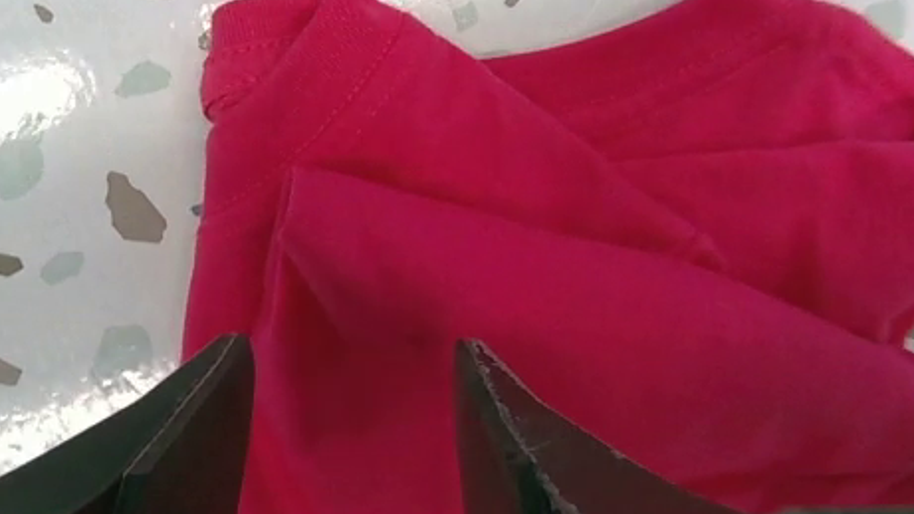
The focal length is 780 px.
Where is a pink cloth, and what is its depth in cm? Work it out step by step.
Position in the image: (694, 213)
Edge pixels: (187, 331), (907, 331)
Span in the image = 907 − 187 = 720 px
Physical span ≈ 20.6 cm
Depth = focal length × physical span ÷ span in the image = 780 × 20.6 ÷ 720 = 22.3 cm
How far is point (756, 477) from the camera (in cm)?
21.2
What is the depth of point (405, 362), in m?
0.188
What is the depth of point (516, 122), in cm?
19.7
